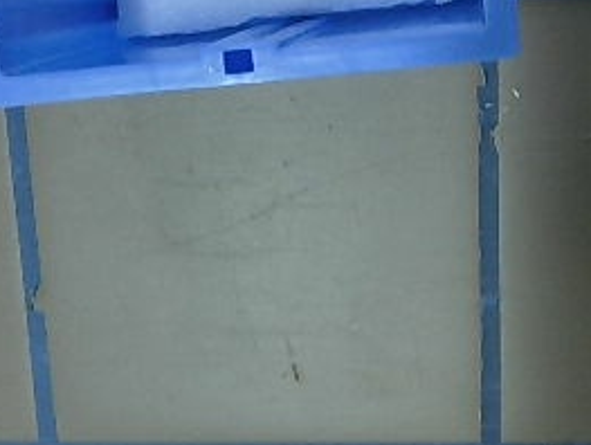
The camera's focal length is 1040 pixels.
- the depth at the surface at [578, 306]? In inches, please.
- 20.5 in.
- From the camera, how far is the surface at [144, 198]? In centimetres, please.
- Maybe 54.4 cm.
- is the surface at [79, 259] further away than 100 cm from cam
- No.
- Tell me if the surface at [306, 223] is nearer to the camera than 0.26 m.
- No.
